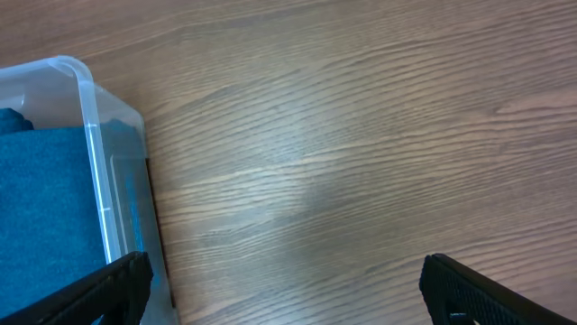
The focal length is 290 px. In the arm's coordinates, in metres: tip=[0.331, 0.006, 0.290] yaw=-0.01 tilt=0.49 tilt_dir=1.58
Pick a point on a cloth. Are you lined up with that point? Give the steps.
Cloth: pixel (45, 217)
Going straight down, the gripper lands at: (288, 201)
Gap right in the picture ≈ -0.263 m
Gap up in the picture ≈ -0.014 m
Picture right, in the arm's axes = (cos(yaw), sin(yaw)) = (cos(-0.01), sin(-0.01)) = (1.000, -0.010)
Picture up, in the arm's axes = (-sin(yaw), cos(yaw)) = (0.010, 1.000)
Move = gap right × picture right + gap up × picture up = -0.263 × (1.000, -0.010) + (-0.014) × (0.010, 1.000) = (-0.263, -0.011) m
Target = tip + move = (0.331, 0.006) + (-0.263, -0.011) = (0.068, -0.005) m
Length of the move = √((-0.263)² + (-0.011)²) = 0.263 m
Lined up (within 0.02 m)? 0.263 ≥ 0.02, so no
